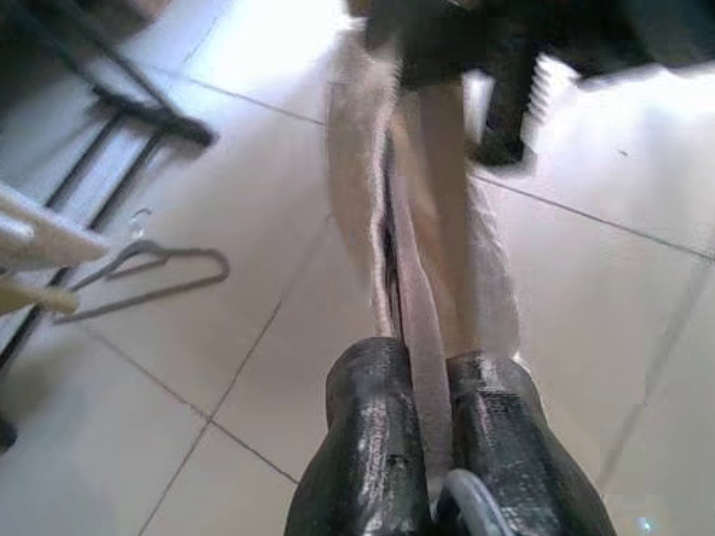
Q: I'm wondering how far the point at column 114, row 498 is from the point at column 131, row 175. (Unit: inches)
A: 24.5 inches
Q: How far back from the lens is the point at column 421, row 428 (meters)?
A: 0.075 meters
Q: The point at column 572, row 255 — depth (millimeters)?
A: 868 millimeters
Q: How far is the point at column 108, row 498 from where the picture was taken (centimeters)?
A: 94.9 centimeters
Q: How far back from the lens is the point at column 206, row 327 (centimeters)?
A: 100.5 centimeters
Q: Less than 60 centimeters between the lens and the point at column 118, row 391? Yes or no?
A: no
